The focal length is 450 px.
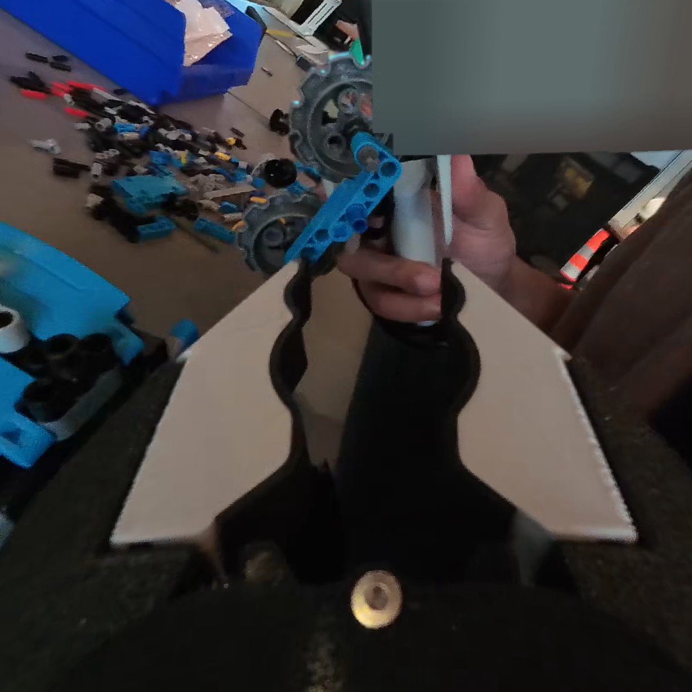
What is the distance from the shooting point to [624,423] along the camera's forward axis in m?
0.08

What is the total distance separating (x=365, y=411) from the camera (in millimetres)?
306

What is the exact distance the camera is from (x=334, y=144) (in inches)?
5.65

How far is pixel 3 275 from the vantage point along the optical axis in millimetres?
124

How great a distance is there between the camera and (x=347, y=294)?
0.42m

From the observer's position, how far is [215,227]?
370mm

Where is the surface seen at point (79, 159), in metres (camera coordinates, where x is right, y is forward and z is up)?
(-0.200, 0.351, 0.145)

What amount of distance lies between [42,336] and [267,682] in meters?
0.10

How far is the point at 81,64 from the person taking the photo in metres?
0.46

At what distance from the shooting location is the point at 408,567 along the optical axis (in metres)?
0.23

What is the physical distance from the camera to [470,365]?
9.9 centimetres

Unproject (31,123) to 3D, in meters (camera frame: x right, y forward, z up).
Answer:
(-0.236, 0.351, 0.173)

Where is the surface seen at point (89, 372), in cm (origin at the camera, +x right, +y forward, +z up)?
(-6.3, 12.1, -0.5)
